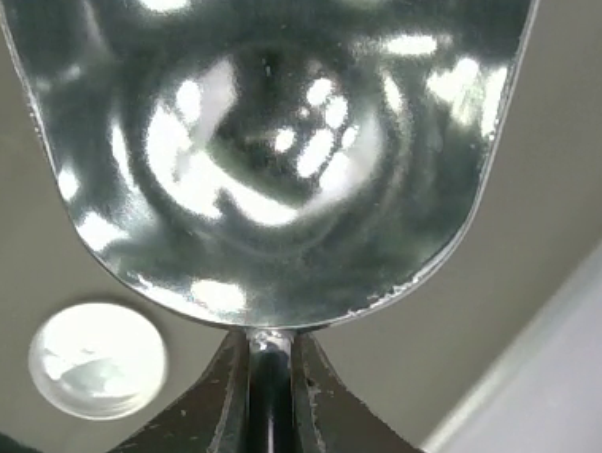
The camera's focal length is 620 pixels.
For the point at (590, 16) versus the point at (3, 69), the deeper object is the point at (590, 16).
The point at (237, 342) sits 0.133 m from the camera.
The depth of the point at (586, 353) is 0.474 m.
